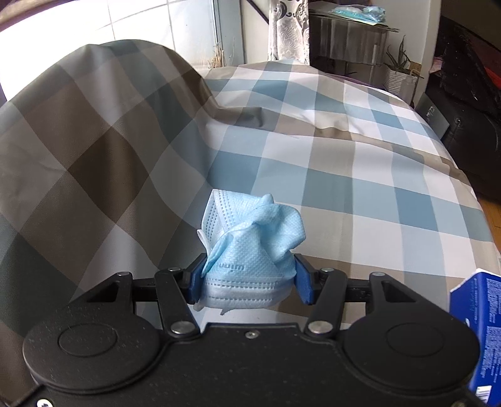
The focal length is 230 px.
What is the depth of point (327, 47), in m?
0.584
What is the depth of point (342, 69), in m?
0.860
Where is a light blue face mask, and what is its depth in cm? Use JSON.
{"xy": [247, 235], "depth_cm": 11.4}
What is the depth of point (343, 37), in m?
0.536
